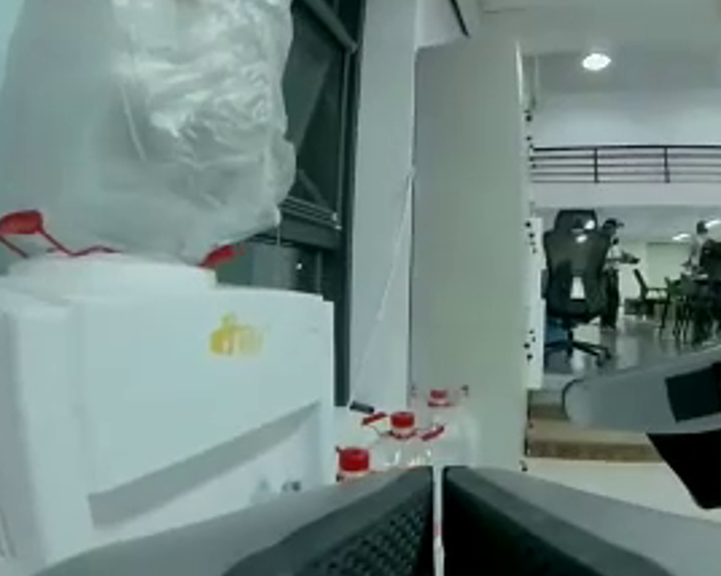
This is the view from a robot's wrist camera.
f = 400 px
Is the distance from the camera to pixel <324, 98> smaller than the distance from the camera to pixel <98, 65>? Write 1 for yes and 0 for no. 0
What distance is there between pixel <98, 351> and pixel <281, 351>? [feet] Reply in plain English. The vector from pixel <98, 351> to pixel <281, 351> has a length of 0.6 feet.
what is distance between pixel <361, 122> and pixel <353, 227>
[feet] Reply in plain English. Taking depth into account, pixel <361, 122> and pixel <353, 227> are 1.5 feet apart.
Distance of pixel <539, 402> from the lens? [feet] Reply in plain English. The photo places pixel <539, 402> at a depth of 8.1 feet.
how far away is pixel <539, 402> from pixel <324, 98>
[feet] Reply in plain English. The distance of pixel <324, 98> from pixel <539, 402> is about 7.3 feet.
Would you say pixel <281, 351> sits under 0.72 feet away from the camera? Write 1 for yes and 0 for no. 0
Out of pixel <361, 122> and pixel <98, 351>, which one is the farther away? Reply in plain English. Between pixel <361, 122> and pixel <98, 351>, the one lying at greater depth is pixel <361, 122>.
